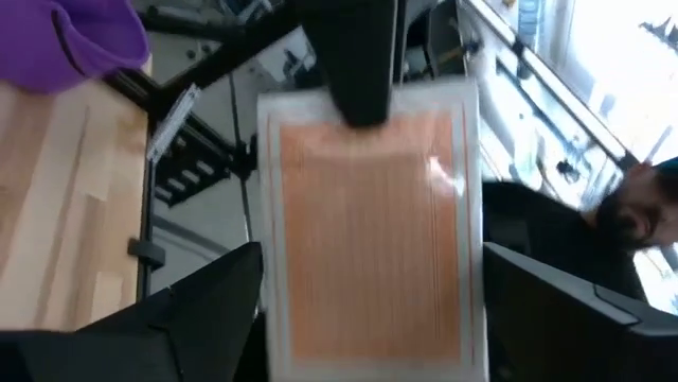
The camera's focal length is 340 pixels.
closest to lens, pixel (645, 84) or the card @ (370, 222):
The card @ (370, 222)
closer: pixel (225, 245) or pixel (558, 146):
Pixel (225, 245)
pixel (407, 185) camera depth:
0.3 feet
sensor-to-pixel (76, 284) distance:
1.2 feet
